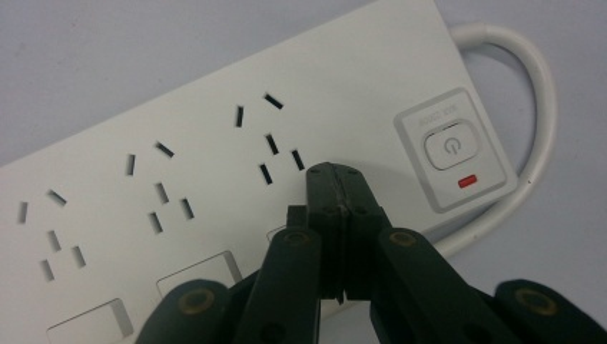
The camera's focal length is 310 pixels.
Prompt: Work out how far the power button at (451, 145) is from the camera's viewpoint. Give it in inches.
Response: I'd estimate 4.3 inches.

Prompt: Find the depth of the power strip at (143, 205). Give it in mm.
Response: Its depth is about 114 millimeters.

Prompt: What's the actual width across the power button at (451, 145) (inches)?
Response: Probably around 0.7 inches.

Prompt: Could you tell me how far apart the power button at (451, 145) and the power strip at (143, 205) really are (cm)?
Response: Best guess: 11.3 centimeters.

